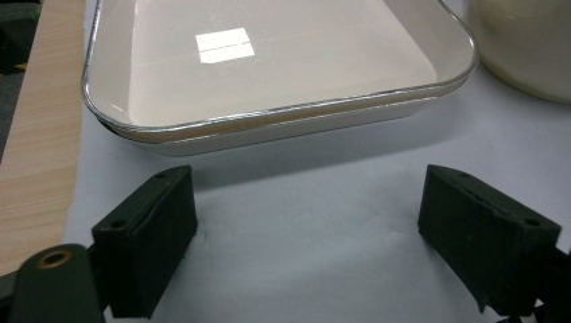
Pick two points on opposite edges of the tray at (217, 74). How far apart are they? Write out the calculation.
Real span ≈ 13.7 cm
Edges: (84, 77), (466, 77)
Span in the image = 466 - 84 = 382 px
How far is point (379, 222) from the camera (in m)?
0.102
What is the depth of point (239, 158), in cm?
11.5
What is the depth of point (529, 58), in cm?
11.8
